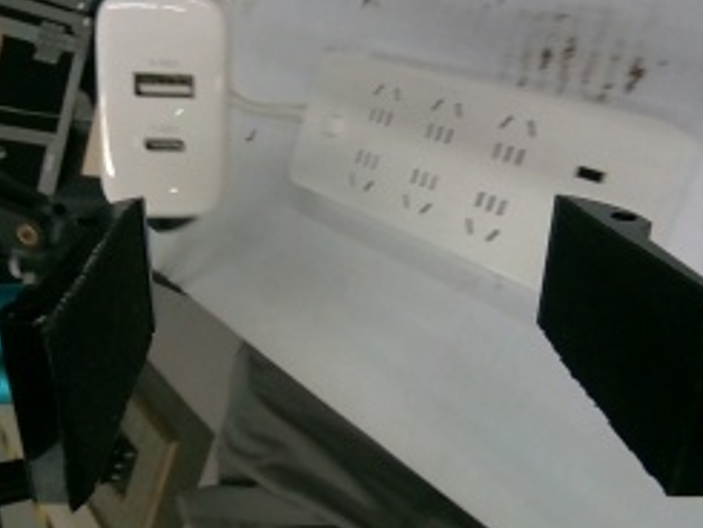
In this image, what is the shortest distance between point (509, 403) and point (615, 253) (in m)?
0.26

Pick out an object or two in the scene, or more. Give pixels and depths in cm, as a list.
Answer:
- power strip (480, 167): 31.8 cm
- charger (162, 99): 15.2 cm

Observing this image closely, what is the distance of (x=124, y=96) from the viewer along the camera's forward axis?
0.491 feet

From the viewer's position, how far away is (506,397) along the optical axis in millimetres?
337

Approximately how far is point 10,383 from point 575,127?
271mm

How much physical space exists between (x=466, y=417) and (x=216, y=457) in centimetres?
31.7

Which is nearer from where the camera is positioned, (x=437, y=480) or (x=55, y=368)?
(x=55, y=368)

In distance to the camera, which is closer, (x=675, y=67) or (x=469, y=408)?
(x=675, y=67)

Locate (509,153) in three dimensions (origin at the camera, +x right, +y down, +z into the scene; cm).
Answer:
(7.5, -5.4, 30.8)

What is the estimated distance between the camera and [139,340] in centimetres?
9.3

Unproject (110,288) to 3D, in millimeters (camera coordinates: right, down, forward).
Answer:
(-33, 3, 83)

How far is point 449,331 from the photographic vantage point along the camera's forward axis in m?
0.36

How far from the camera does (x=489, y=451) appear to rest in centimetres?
34.3

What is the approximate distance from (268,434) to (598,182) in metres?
0.37

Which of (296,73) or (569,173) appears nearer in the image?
(569,173)

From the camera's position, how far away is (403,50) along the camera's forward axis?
38.5 cm

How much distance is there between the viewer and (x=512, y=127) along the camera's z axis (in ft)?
1.01

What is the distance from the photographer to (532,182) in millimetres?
301
